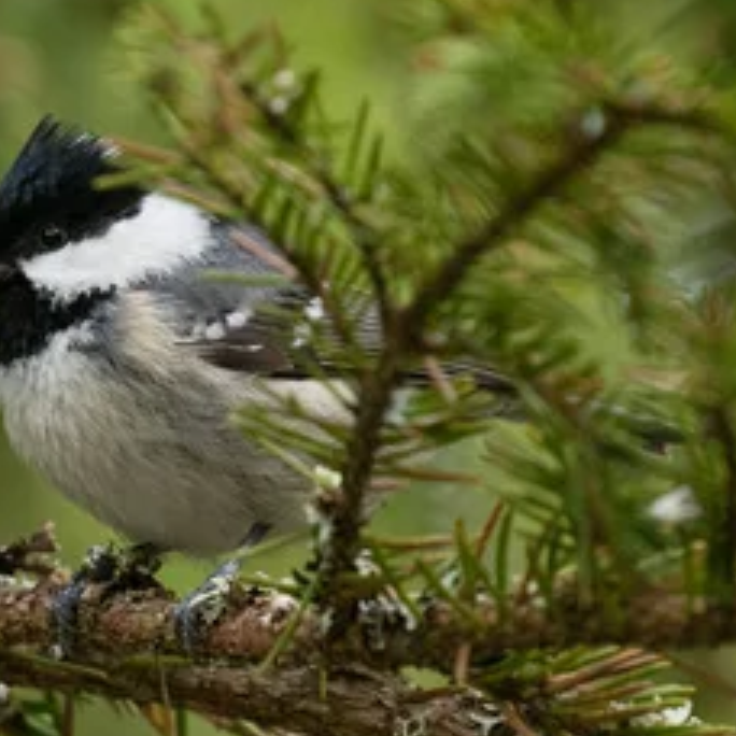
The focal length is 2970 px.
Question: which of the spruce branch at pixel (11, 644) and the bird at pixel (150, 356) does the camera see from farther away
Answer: the bird

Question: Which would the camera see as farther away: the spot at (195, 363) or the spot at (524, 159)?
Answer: the spot at (195, 363)

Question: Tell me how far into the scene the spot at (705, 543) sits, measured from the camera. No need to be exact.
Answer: 237 mm

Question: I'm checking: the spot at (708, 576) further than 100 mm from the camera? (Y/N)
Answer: Y

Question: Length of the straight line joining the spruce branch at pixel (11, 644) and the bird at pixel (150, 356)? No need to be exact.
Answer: 85 mm

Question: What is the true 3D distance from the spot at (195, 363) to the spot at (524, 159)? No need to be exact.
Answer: 150 mm

